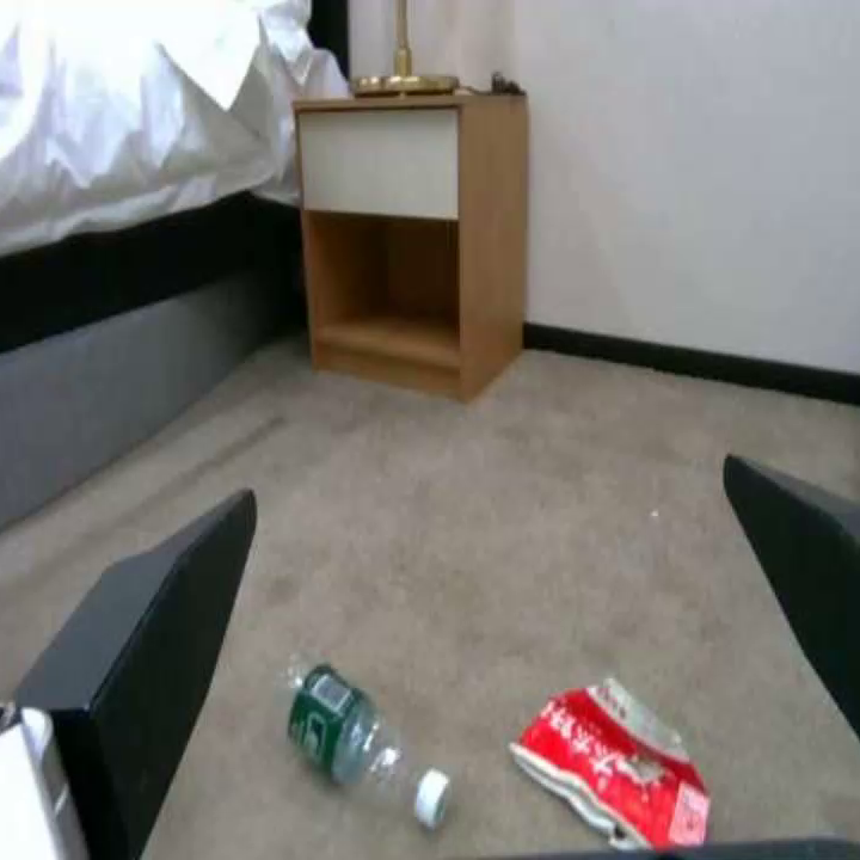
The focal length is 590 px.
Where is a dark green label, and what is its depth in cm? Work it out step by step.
Position in the image: (324, 702)
Endpoints: (292, 705), (346, 727)
Apparent span = √((346 − 292)² + (727 − 705)²) = 58 px
True span ≈ 5.2 cm
Depth = focal length × true span / apparent span = 590 × 5.2 / 58 = 52.9 cm
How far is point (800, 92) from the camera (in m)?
1.047
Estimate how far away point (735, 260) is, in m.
1.169
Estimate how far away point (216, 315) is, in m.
1.269
